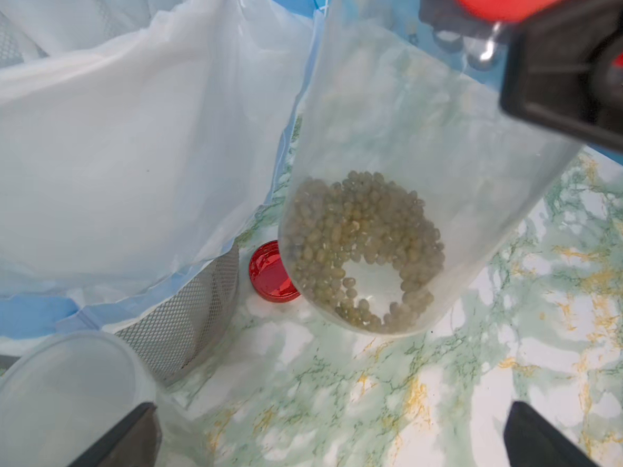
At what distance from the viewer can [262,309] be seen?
1.169 feet

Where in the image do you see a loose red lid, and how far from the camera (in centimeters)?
(270,274), 37.1 centimeters

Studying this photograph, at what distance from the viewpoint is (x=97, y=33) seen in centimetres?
26.8

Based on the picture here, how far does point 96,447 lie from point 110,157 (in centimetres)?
8.0

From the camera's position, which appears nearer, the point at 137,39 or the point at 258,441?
the point at 137,39

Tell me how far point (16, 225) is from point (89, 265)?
1.18 inches

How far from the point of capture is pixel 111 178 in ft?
0.402

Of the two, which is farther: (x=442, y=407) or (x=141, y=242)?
(x=442, y=407)

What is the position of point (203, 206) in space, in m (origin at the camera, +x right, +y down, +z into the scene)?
(-0.048, -0.012, 0.161)

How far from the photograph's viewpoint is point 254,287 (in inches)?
14.32

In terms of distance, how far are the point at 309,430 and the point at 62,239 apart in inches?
9.59

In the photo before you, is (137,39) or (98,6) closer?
(137,39)

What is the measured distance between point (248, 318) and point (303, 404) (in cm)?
9.1

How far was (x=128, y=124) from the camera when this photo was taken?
0.382ft

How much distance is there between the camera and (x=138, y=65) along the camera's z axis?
0.369 ft

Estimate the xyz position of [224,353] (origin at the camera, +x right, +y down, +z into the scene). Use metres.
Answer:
(-0.079, 0.102, 0.329)

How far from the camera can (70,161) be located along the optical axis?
0.363ft

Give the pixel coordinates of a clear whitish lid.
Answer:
[60, 405]

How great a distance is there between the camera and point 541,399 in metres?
0.324

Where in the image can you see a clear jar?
(404, 153)
